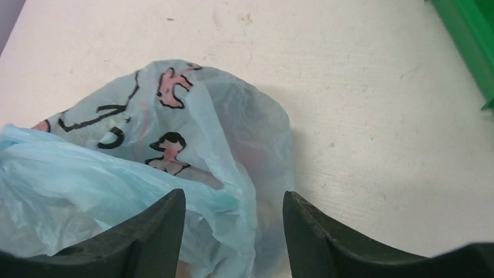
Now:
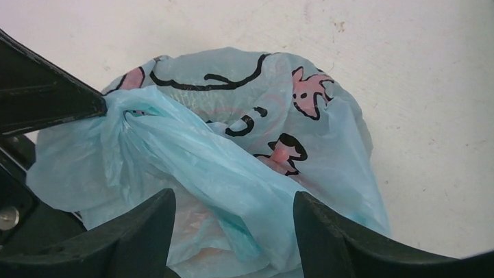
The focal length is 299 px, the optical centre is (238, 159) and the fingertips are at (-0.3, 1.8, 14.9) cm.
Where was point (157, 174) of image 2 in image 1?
[57, 202]
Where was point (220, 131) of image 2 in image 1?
[90, 146]
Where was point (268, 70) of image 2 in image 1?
[142, 82]
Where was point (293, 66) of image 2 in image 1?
[159, 70]
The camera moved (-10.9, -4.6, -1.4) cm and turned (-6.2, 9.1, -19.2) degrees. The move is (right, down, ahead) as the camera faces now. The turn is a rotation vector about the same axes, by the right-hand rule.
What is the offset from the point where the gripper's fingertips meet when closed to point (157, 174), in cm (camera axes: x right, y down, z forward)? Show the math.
In image 1: (57, 202)
Lens distortion: small
Corrected for the turn = (57, 202) rotated by (6.2, -9.1, 19.2) degrees = (-14, 95)
Disparity in x = -14 - 157 = -171 px
Pixels from centre = -14 - 238 = -252 px
Depth = (focal length · move right - pixels from centre · move ahead) / disparity = (299 · (-10.9) - (-252) · (-1.4)) / (-171) = (-3259.1 - 352.8) / (-171) = -3611.9 / (-171) = 21.1 cm
Right of the camera = (x - centre x) · depth / focal length = (157 - 238) · 21.1 / 299 = -5.7 cm
Down from the camera = (y - centre y) · depth / focal length = (174 - 159) · 21.1 / 299 = 1.1 cm
From the fingertips = (right, down, depth) - fingertips = (-5.7, 1.1, 21.1) - (-0.3, 1.8, 14.9) = (-5.4, -0.7, 6.2) cm
Would closing now pinch that exact spot? no
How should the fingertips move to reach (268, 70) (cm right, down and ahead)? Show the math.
In image 1: (142, 82)
Lens distortion: small
Corrected for the turn = (142, 82) rotated by (6.2, -9.1, 19.2) degrees = (123, 2)
Disparity in x = 123 - 268 = -145 px
Pixels from centre = 123 - 238 = -115 px
Depth = (focal length · move right - pixels from centre · move ahead) / disparity = (299 · (-10.9) - (-115) · (-1.4)) / (-145) = (-3259.1 - 161) / (-145) = -3420.1 / (-145) = 23.6 cm
Right of the camera = (x - centre x) · depth / focal length = (268 - 238) · 23.6 / 299 = 2.4 cm
Down from the camera = (y - centre y) · depth / focal length = (70 - 159) · 23.6 / 299 = -7.0 cm
From the fingertips = (right, down, depth) - fingertips = (2.4, -7.0, 23.6) - (-0.3, 1.8, 14.9) = (2.7, -8.8, 8.7) cm
Would closing now pinch that exact spot? no
